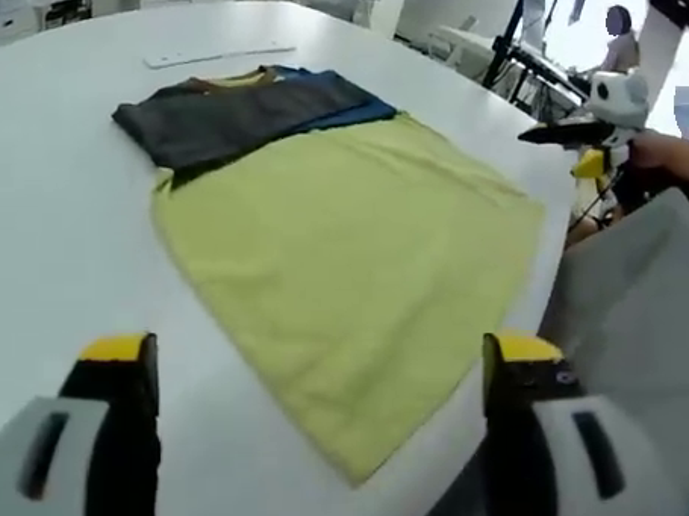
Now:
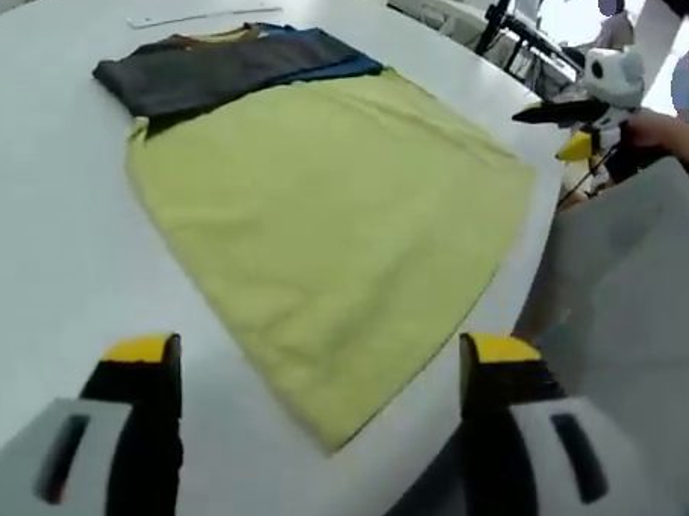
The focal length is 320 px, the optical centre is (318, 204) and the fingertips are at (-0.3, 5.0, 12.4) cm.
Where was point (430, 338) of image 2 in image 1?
[446, 378]
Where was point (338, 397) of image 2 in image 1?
[361, 436]
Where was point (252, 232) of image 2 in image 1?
[277, 286]
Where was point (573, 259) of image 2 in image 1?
[583, 287]
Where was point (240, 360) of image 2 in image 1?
[269, 404]
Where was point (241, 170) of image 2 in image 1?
[265, 224]
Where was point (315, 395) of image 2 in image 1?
[340, 435]
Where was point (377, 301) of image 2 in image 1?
[393, 350]
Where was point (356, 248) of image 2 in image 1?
[373, 298]
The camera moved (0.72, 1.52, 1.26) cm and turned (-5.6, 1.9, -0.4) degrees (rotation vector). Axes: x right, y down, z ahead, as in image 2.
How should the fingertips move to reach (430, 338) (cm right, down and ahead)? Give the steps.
Match in image 1: (446, 378)
Lens distortion: too large to triangulate
Depth by eye ≈ 16.2 cm
Right of the camera ≈ 6.4 cm
Down from the camera ≈ 7.6 cm
From the fingertips = (right, down, depth) - fingertips = (6.4, 7.6, 16.2) - (-0.3, 5.0, 12.4) = (6.7, 2.6, 3.8) cm
Between the fingers? no
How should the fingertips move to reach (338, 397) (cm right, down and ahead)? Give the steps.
Match in image 1: (361, 436)
Lens distortion: too large to triangulate
Depth by eye ≈ 13.0 cm
Right of the camera ≈ 1.0 cm
Down from the camera ≈ 9.0 cm
From the fingertips = (right, down, depth) - fingertips = (1.0, 9.0, 13.0) - (-0.3, 5.0, 12.4) = (1.3, 4.0, 0.6) cm
Between the fingers? no
